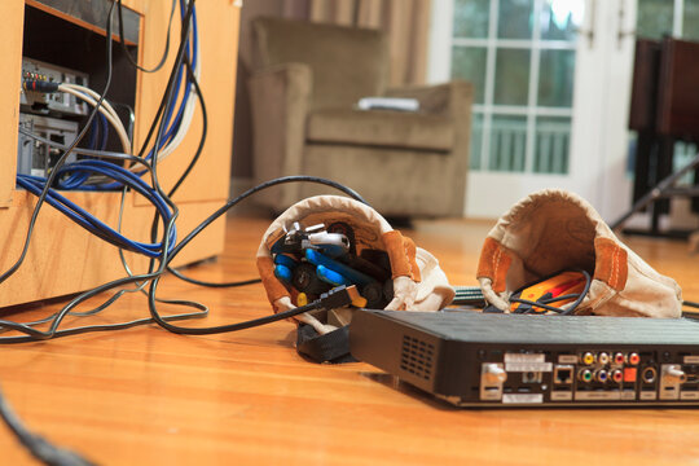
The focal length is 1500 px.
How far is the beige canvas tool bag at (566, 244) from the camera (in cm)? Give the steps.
Opposite edges: (476, 276), (678, 284)
True size ≈ 37.4 cm
Size in the image = √((678 − 476)² + (284 − 276)²) = 202 px
Depth = focal length × true size ÷ size in the image = 1500 × 37.4 ÷ 202 = 277.7 cm
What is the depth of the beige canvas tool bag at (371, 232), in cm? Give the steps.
Opposite edges: (257, 269), (443, 269)
True size ≈ 29.2 cm
Size in the image = 443 − 257 = 186 px
Depth = focal length × true size ÷ size in the image = 1500 × 29.2 ÷ 186 = 235.5 cm
